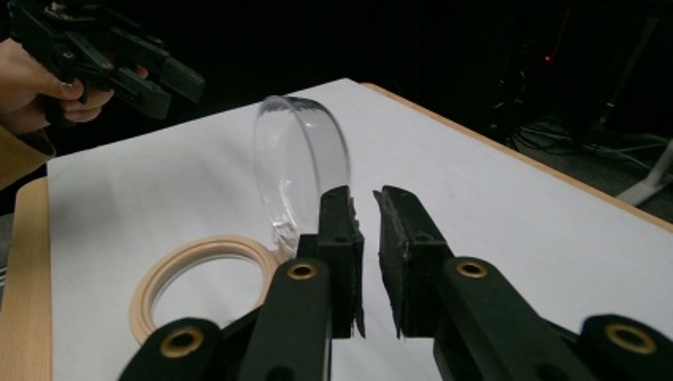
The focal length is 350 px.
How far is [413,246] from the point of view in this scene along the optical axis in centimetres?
7.1

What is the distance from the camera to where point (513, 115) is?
5.763 ft

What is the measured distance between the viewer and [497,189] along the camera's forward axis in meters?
0.39

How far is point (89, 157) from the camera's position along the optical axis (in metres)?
0.46

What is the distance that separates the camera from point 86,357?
0.25 m

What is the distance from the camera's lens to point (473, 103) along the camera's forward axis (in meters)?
1.70

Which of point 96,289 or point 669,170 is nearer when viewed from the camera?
point 96,289

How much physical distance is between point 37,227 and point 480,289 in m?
0.45

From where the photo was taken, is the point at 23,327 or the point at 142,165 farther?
the point at 142,165

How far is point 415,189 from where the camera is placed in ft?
1.29

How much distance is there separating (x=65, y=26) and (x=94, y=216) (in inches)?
7.73

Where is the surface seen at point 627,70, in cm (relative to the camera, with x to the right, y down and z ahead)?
(123.5, -50.6, 145.0)

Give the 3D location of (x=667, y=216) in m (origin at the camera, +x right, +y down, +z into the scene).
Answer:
(1.237, 0.099, 1.281)

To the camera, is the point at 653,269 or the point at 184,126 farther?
the point at 184,126

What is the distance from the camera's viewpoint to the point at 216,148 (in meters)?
0.47

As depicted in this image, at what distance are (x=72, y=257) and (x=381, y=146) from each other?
36.4cm

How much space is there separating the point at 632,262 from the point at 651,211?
4.481 ft
